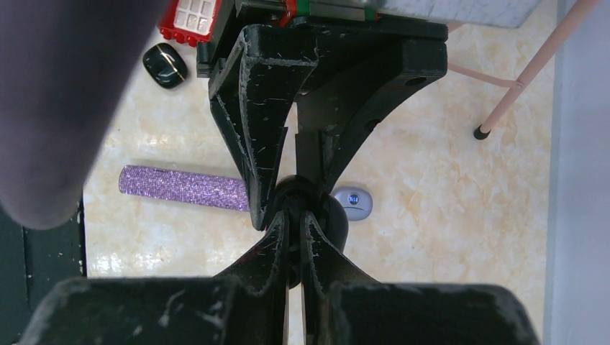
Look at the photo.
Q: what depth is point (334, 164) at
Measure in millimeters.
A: About 155 millimetres.
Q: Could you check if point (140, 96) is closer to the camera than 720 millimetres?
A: Yes.
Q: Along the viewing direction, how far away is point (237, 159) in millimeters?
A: About 176 millimetres.
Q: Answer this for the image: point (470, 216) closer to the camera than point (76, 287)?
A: No.
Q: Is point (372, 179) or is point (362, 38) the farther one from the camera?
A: Point (372, 179).
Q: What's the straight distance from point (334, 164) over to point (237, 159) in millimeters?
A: About 58 millimetres.
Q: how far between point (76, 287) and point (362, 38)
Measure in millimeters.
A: About 99 millimetres.
